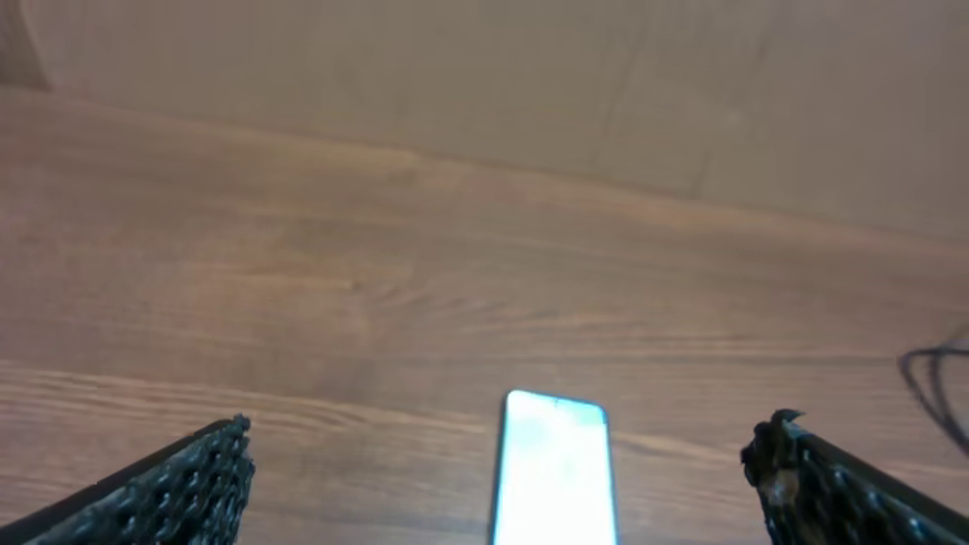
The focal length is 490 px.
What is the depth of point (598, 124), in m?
0.600
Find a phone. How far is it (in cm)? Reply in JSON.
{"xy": [553, 486], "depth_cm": 32.0}
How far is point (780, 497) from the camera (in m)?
0.079
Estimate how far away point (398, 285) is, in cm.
43.7
